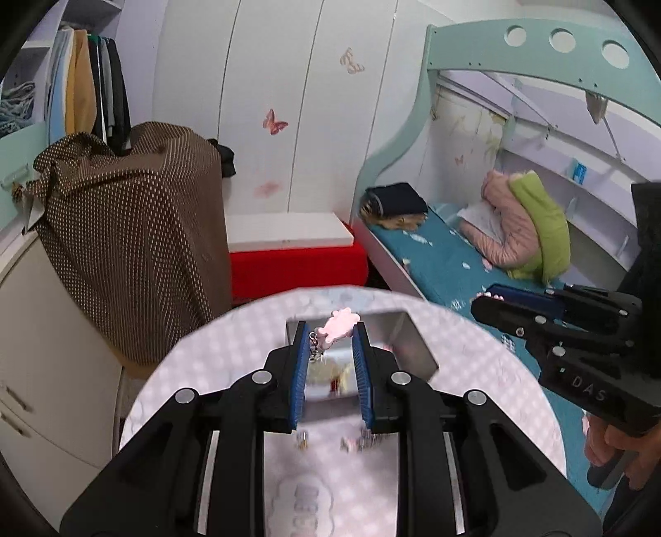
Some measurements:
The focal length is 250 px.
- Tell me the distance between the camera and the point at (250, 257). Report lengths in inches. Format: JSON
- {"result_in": 41.9}
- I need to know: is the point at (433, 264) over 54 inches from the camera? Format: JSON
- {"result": false}
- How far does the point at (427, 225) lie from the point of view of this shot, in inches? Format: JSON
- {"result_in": 54.9}
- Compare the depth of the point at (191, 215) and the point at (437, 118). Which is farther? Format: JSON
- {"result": "point at (437, 118)"}
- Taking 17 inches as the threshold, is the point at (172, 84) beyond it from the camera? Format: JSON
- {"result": true}
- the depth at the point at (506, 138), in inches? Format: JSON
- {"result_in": 55.8}
